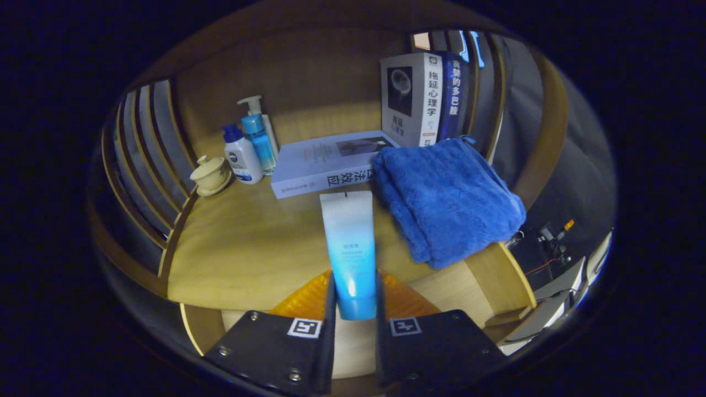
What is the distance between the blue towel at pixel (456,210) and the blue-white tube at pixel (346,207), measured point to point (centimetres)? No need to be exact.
11 centimetres.
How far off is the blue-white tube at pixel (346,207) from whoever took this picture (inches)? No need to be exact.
5 inches.
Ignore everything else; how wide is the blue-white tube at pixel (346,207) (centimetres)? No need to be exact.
3 centimetres.
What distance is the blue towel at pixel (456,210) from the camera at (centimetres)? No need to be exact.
16 centimetres.
